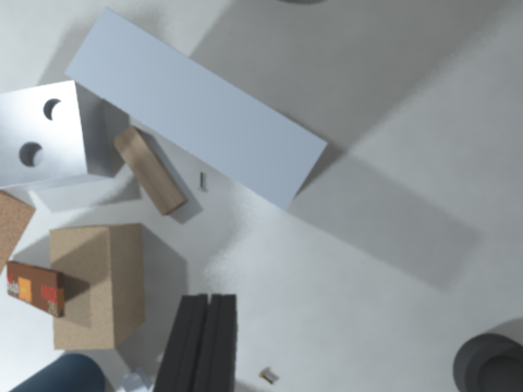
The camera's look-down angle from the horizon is 87°.
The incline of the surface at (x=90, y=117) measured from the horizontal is 90°.
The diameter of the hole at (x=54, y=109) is 2.7 cm.
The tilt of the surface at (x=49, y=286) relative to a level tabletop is 37°.
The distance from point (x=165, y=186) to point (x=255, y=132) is 17.9 cm.
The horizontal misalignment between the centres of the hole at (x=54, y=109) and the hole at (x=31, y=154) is 5.5 cm.
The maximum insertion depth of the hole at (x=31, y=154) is 1.4 cm.
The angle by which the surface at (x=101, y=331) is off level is 0°.
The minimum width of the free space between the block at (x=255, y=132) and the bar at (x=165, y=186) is 0.8 cm.
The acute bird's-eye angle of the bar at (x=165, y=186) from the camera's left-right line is 55°.
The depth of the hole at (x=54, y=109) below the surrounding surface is 1.0 cm.
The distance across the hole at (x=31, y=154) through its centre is 2.8 cm.
